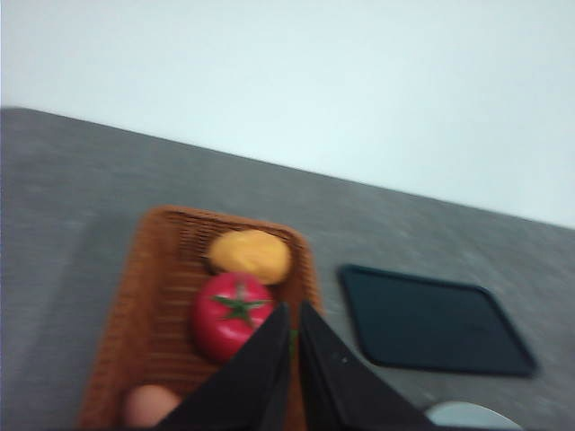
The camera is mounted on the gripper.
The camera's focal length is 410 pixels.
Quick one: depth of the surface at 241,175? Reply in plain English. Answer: Estimated at 0.725m.
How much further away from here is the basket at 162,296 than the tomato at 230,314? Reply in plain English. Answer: Looks like 0.072m.
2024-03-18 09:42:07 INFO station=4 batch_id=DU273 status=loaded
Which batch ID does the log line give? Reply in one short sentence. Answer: The batch ID is DU273.
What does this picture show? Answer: A dark gripper reaches over a grey surface with a brown box holding a tomato and other rounded items, next to a black tray and part of a round white object.
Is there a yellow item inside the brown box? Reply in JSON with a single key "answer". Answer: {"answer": "yes"}
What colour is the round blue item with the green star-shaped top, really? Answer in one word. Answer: Red
